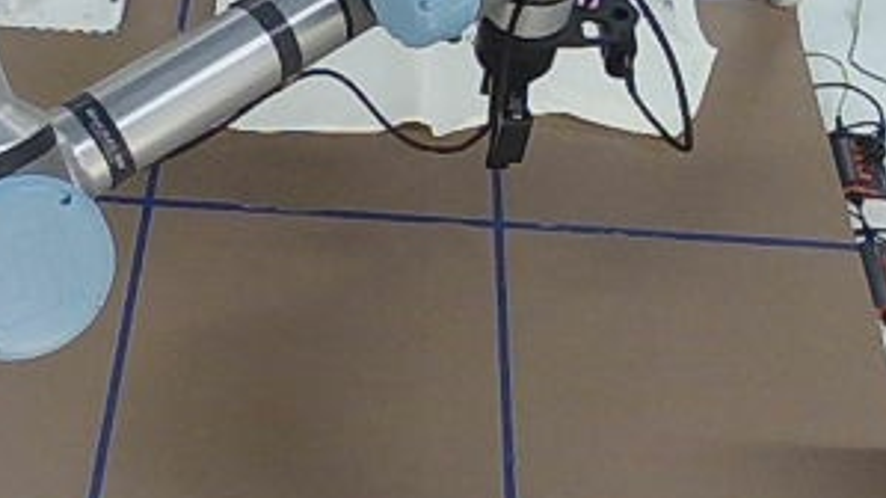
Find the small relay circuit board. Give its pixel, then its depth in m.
(860, 158), 1.373 m
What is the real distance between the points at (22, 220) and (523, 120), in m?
0.502
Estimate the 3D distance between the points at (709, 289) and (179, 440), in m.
0.593
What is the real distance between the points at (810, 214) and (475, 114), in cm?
39.6
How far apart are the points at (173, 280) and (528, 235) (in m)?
0.399
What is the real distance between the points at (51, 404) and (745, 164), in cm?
83.4
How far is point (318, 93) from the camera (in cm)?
134.6
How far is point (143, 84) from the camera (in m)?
0.836
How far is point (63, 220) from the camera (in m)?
0.649
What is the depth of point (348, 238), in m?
1.222
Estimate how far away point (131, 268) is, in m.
1.199
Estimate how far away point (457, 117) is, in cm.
132.1
